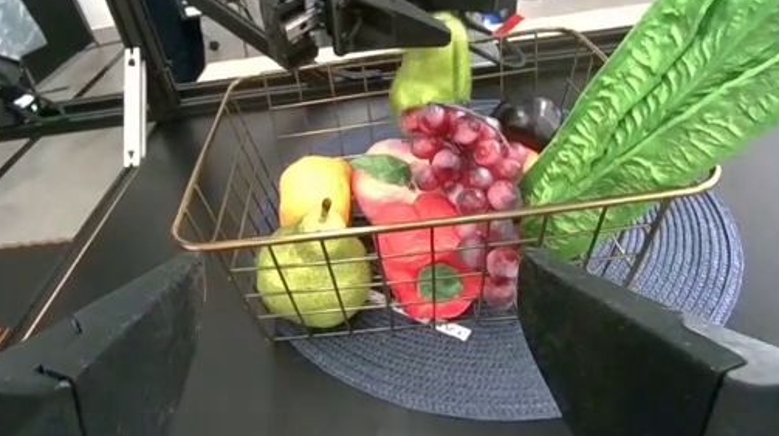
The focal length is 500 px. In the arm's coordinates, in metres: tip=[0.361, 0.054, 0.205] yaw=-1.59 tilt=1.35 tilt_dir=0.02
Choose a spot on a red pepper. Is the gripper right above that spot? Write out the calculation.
Red pepper: at (428, 272)
Spot straight below the gripper: below the image
Gap right in the image ≈ 0.030 m
Gap up in the image ≈ 0.155 m
Image right, in the arm's axes = (cos(yaw), sin(yaw)) = (cos(-1.59), sin(-1.59)) = (-0.019, -1.000)
Image up, in the arm's axes = (-sin(yaw), cos(yaw)) = (1.000, -0.019)
Move = gap right · image right + gap up · image up = 0.030 · (-0.019, -1.000) + 0.155 · (1.000, -0.019) = (0.154, -0.033) m
Goal = tip + move = (0.361, 0.054) + (0.154, -0.033) = (0.515, 0.021) m
Length of the move = √(0.154² + (-0.033)²) = 0.157 m
Lined up (within 0.02 m)? 0.157 ≥ 0.02, so no
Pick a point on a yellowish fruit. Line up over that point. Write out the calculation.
Yellowish fruit: at (315, 192)
Spot straight below the gripper: below the image
Gap right in the image ≈ -0.035 m
Gap up in the image ≈ 0.201 m
Image right, in the arm's axes = (cos(yaw), sin(yaw)) = (cos(-1.59), sin(-1.59)) = (-0.019, -1.000)
Image up, in the arm's axes = (-sin(yaw), cos(yaw)) = (1.000, -0.019)
Move = gap right · image right + gap up · image up = -0.035 · (-0.019, -1.000) + 0.201 · (1.000, -0.019) = (0.202, 0.031) m
Goal = tip + move = (0.361, 0.054) + (0.202, 0.031) = (0.563, 0.085) m
Length of the move = √(0.202² + 0.031²) = 0.204 m
Lined up before moving (within 0.02 m)? 0.204 ≥ 0.02, so no
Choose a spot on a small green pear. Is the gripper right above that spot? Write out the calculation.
Small green pear: at (432, 68)
Spot straight below the gripper: below the image
Gap right in the image ≈ 0.053 m
Gap up in the image ≈ 0.236 m
Image right, in the arm's axes = (cos(yaw), sin(yaw)) = (cos(-1.59), sin(-1.59)) = (-0.019, -1.000)
Image up, in the arm's axes = (-sin(yaw), cos(yaw)) = (1.000, -0.019)
Move = gap right · image right + gap up · image up = 0.053 · (-0.019, -1.000) + 0.236 · (1.000, -0.019) = (0.235, -0.057) m
Goal = tip + move = (0.361, 0.054) + (0.235, -0.057) = (0.596, -0.003) m
Length of the move = √(0.235² + (-0.057)²) = 0.242 m
Lined up (within 0.02 m)? 0.242 ≥ 0.02, so no
